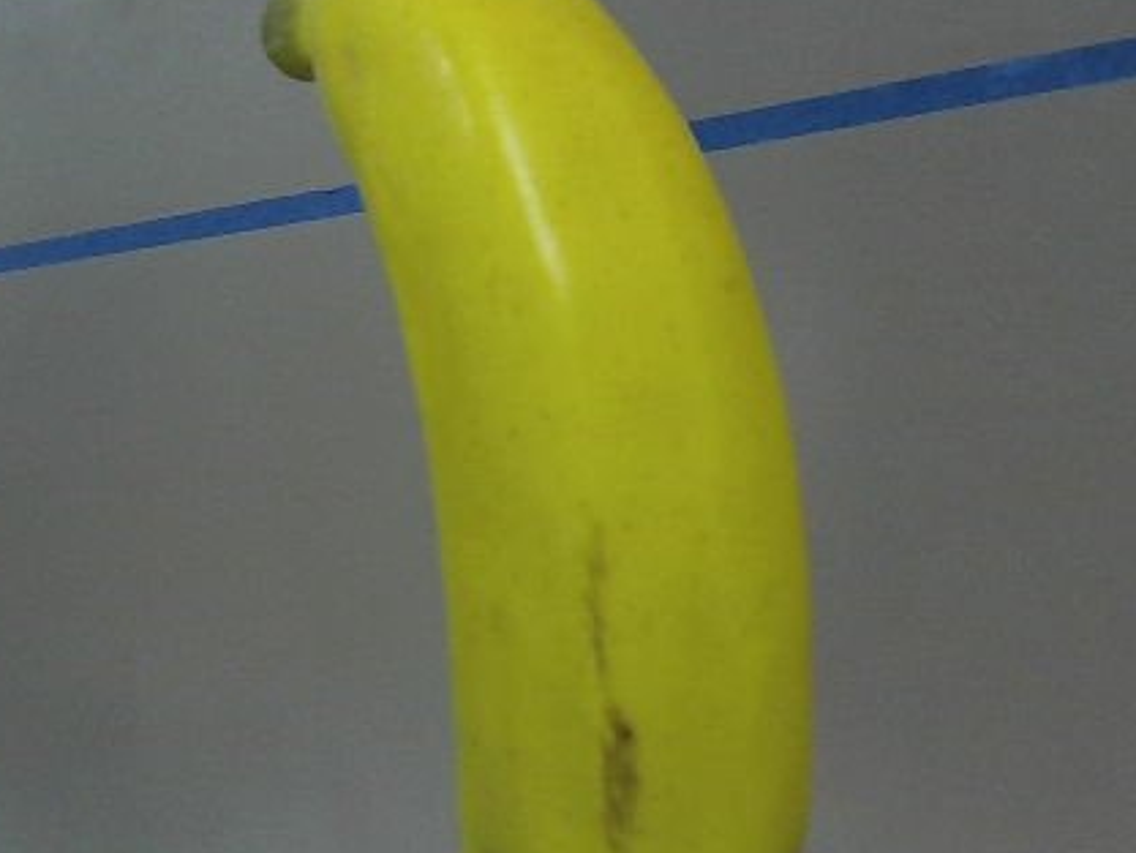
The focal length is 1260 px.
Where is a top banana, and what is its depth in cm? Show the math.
Location: (592, 363)
Endpoints: (428, 449), (775, 366)
Size in the image = √((775 - 428)² + (449 - 366)²) = 357 px
Actual size ≈ 3.5 cm
Distance from the camera = focal length · actual size / size in the image = 1260 · 3.5 / 357 = 12.4 cm
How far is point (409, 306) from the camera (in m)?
0.128
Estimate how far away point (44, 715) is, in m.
0.488
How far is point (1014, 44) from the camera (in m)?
0.336
